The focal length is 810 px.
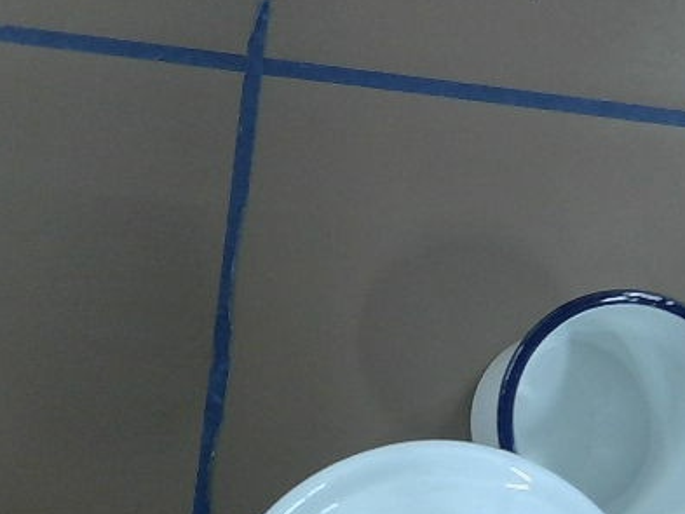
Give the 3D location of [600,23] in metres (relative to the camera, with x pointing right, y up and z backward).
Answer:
(0.131, 0.118, -0.412)

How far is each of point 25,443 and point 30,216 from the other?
0.10 metres

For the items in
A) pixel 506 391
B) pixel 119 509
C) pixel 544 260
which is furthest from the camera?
pixel 544 260

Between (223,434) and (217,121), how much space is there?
14.7 centimetres

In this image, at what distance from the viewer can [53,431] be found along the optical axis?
1.201 ft

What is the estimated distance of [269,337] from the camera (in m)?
0.38

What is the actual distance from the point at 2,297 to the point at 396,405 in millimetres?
185

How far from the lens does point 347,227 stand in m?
0.39

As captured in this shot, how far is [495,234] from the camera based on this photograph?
389 millimetres

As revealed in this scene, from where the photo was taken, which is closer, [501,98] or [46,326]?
[46,326]

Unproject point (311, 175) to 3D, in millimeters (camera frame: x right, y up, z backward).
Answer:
(-15, 39, -392)

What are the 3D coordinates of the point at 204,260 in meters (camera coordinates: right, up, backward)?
(-0.063, -0.002, -0.382)

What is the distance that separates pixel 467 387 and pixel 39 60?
9.97 inches

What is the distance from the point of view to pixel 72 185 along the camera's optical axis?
388 mm

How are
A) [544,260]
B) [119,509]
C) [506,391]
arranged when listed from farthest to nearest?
[544,260] → [119,509] → [506,391]

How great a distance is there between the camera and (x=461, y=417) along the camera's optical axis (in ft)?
1.22

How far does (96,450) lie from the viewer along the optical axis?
365 millimetres

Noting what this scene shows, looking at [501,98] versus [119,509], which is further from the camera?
[501,98]

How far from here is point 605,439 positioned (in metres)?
0.35

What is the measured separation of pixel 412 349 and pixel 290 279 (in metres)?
0.07

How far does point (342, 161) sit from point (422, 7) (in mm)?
89

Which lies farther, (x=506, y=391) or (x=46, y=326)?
(x=46, y=326)

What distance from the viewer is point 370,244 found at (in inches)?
15.21
